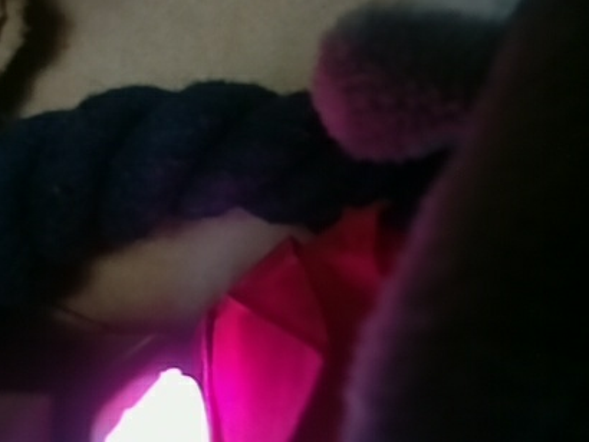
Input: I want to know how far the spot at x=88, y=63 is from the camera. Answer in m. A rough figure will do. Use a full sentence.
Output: The depth of the spot at x=88, y=63 is 0.05 m.
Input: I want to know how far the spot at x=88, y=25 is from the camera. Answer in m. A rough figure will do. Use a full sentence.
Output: The depth of the spot at x=88, y=25 is 0.05 m.
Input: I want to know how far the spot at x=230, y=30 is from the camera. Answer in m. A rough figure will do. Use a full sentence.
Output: The depth of the spot at x=230, y=30 is 0.05 m.
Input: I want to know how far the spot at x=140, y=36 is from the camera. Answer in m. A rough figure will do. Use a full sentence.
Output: The depth of the spot at x=140, y=36 is 0.05 m.
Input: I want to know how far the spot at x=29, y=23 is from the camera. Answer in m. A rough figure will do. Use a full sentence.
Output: The depth of the spot at x=29, y=23 is 0.05 m.
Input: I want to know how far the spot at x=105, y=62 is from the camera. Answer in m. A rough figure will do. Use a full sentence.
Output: The depth of the spot at x=105, y=62 is 0.05 m.
